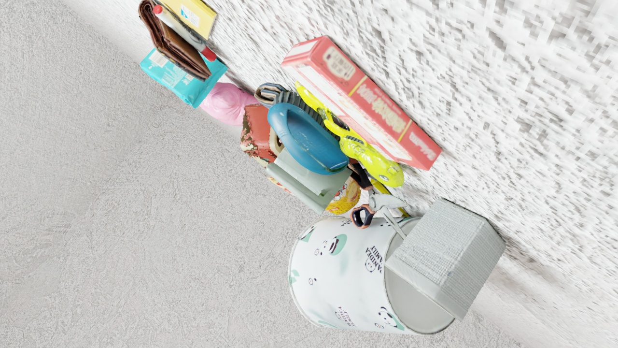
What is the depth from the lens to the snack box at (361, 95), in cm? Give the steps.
Opposite edges: (295, 44), (430, 167)
True span across the line of sight ~ 16.6 cm
Apparent span = sqrt((430 - 295)**2 + (167 - 44)**2) = 183 px
Focal length ~ 440 px
Depth = focal length * true span / apparent span = 440 * 16.6 / 183 = 39.9 cm
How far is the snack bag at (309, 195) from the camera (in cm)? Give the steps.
Opposite edges: (265, 168), (347, 180)
True span across the line of sight ~ 15.1 cm
Apparent span = sqrt((347 - 265)**2 + (180 - 168)**2) = 83 px
Depth = focal length * true span / apparent span = 440 * 15.1 / 83 = 80.0 cm
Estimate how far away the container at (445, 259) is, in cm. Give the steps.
Opposite edges: (480, 215), (423, 294)
True span across the line of sight ~ 12.2 cm
Apparent span = sqrt((480 - 423)**2 + (294 - 215)**2) = 97 px
Depth = focal length * true span / apparent span = 440 * 12.2 / 97 = 55.3 cm
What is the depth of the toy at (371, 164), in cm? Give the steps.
Opposite edges: (340, 139), (404, 182)
True span across the line of sight ~ 9.7 cm
Apparent span = sqrt((404 - 340)**2 + (182 - 139)**2) = 77 px
Depth = focal length * true span / apparent span = 440 * 9.7 / 77 = 55.4 cm
